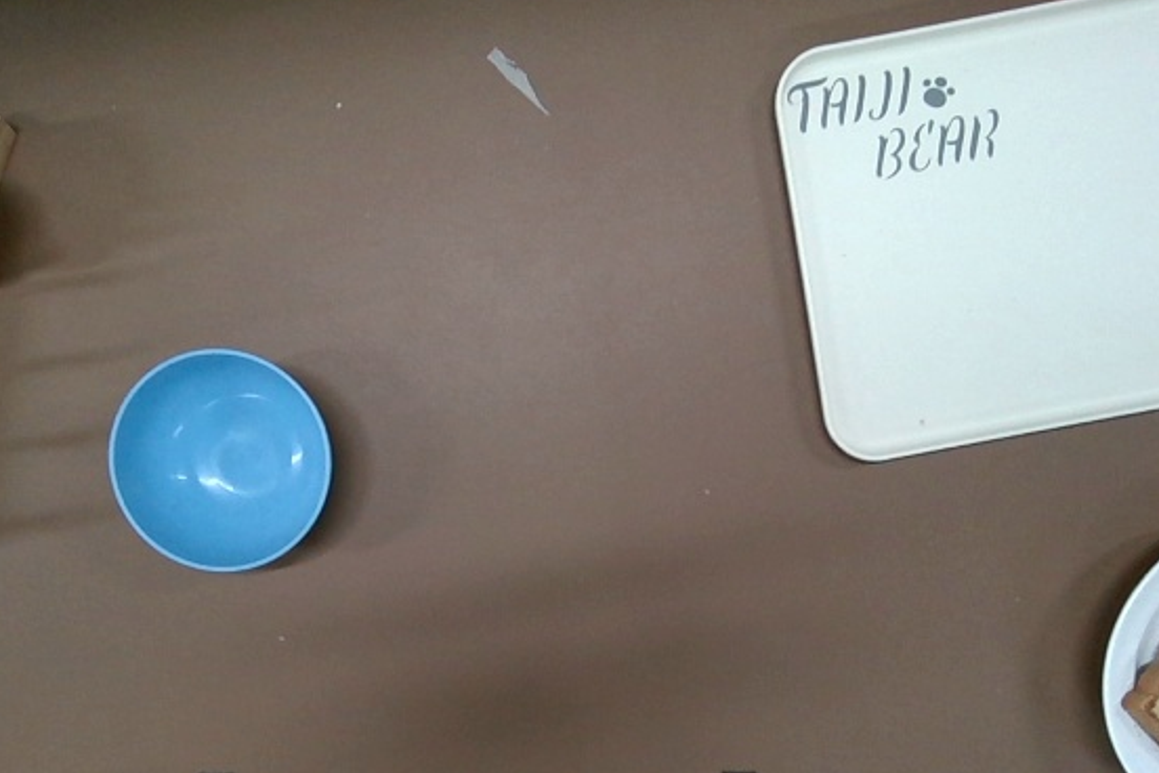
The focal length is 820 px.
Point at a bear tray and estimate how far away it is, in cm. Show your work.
Pixel: (1031, 221)
Opposite edges: (976, 16), (1053, 429)
Size in the image = √((1053 − 976)² + (429 − 16)²) = 420 px
True size ≈ 26.8 cm
Distance = focal length × true size ÷ size in the image = 820 × 26.8 ÷ 420 = 52.3 cm
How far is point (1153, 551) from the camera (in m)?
0.537
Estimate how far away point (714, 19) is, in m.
0.514
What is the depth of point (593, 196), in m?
0.522
